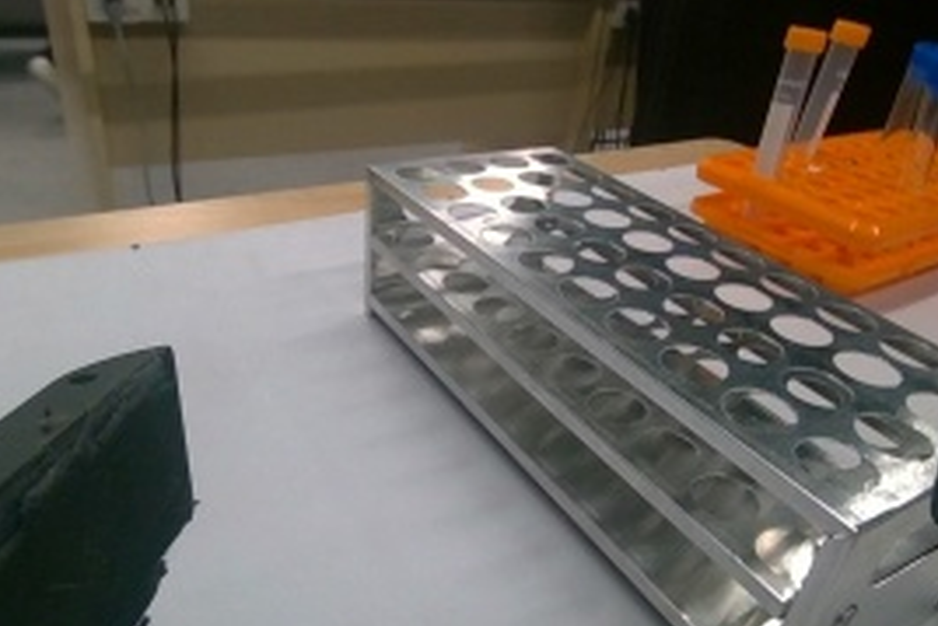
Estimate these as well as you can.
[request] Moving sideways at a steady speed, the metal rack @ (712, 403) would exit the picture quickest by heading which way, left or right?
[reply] right
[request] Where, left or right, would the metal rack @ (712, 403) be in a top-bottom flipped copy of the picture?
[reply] right
